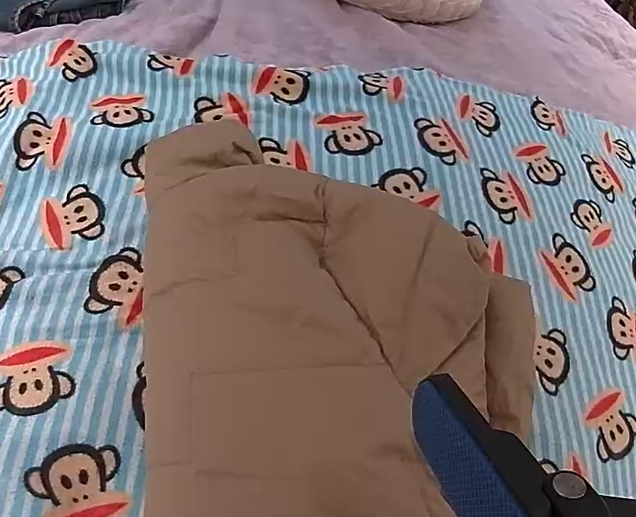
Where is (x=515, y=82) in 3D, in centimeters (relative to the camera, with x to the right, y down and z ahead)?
(33.8, -27.7, 75.4)

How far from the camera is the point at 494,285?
410 millimetres

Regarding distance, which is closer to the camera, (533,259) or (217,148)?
(217,148)

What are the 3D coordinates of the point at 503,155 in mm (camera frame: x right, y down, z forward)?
(254, -132, 639)

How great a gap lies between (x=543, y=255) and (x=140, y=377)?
457mm

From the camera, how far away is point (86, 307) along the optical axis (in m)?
0.41

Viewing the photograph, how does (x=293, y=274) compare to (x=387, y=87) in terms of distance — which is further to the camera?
(x=387, y=87)

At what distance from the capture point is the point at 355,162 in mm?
584

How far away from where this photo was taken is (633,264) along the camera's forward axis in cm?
58.2

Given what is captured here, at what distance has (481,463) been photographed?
0.288ft

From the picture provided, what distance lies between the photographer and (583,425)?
0.44 meters

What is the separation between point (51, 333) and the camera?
39.2cm

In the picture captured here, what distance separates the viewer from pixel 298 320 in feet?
1.09

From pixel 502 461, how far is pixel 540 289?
49.5cm

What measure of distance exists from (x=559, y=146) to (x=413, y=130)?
24.5cm

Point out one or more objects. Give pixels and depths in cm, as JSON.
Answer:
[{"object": "striped monkey blanket", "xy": [3, 197], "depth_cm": 44.8}, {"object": "tan padded jacket", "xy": [280, 352], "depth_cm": 32.1}]

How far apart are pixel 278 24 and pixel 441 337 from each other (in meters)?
0.59
